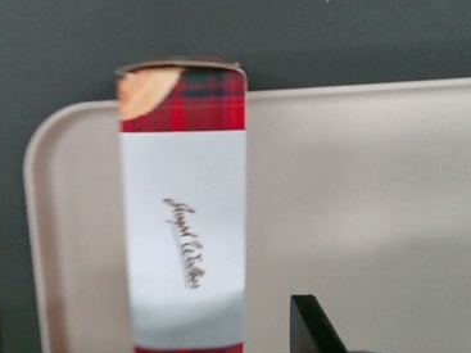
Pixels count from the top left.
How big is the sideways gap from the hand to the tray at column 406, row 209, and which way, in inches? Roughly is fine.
Laterally, the tray at column 406, row 209 lies away from the gripper tips by 5 inches right.
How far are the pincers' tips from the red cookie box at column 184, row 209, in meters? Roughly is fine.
The gap between the jaw tips and the red cookie box at column 184, row 209 is about 0.04 meters.
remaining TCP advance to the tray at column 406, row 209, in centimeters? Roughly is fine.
Counting only the direction the gripper points, the tray at column 406, row 209 is ahead of the jaw tips by 8 centimeters.
